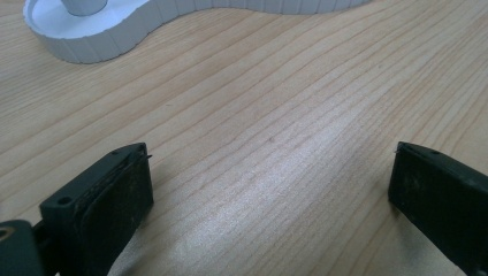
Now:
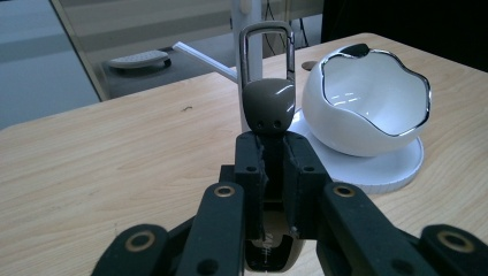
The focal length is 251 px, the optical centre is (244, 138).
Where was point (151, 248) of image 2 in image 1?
on the gripper
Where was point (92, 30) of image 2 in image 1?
out of view
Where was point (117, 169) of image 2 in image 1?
out of view
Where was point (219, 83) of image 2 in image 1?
out of view
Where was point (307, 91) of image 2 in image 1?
out of view
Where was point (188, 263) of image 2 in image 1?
on the gripper
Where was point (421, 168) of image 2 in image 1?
out of view
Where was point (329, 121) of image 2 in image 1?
out of view
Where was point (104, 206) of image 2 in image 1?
out of view
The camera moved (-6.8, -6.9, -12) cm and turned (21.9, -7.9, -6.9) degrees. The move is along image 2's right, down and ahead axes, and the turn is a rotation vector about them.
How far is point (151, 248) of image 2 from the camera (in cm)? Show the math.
In image 1: it moves with the camera, so can't triangulate
Depth by eye ≈ 5.5 cm
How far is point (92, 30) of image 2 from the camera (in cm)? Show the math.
In image 1: out of view, so can't triangulate
Depth by eye ≈ 117.1 cm
